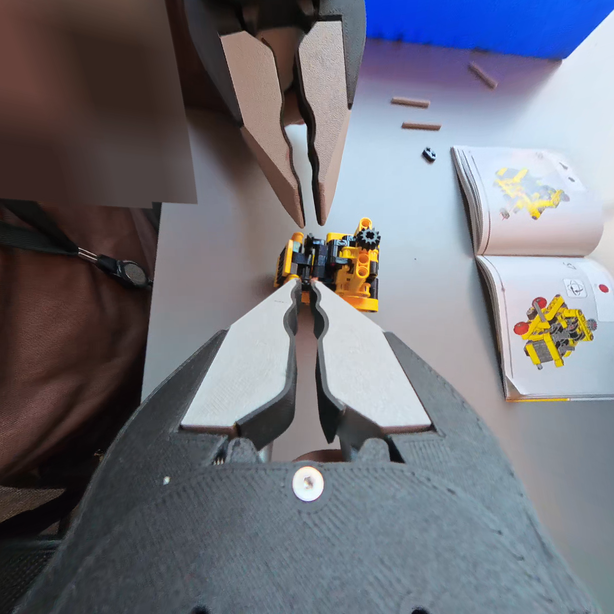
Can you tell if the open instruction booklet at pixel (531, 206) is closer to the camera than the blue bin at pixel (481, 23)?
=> yes
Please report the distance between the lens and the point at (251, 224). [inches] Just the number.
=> 8.8
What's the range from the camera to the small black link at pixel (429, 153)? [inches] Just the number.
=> 9.8
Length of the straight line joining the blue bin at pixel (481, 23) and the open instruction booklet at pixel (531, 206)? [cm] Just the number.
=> 22.4
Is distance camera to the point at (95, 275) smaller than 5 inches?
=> no
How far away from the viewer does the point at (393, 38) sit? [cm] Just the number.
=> 29.5
